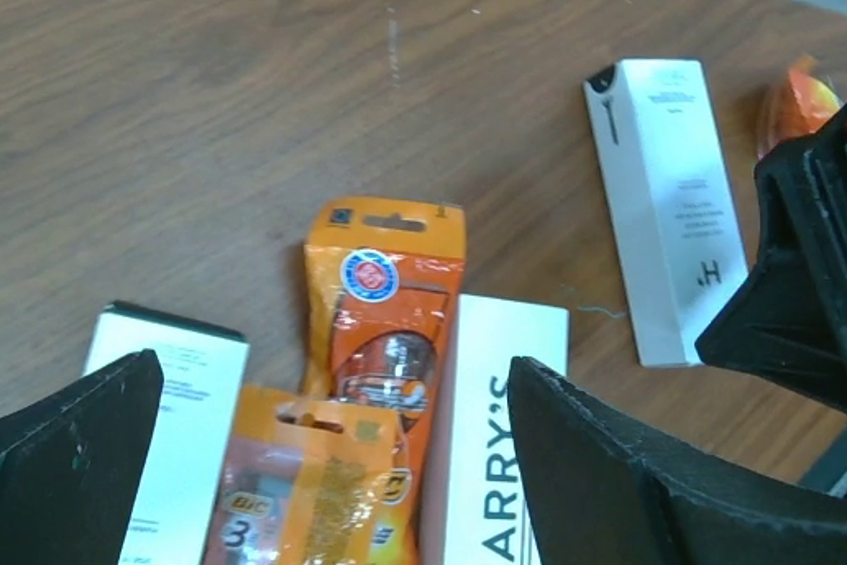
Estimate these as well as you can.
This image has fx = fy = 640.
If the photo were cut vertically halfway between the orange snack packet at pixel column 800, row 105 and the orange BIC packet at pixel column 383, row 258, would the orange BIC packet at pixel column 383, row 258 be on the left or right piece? Left.
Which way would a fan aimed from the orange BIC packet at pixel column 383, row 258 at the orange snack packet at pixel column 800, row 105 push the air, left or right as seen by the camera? Right.
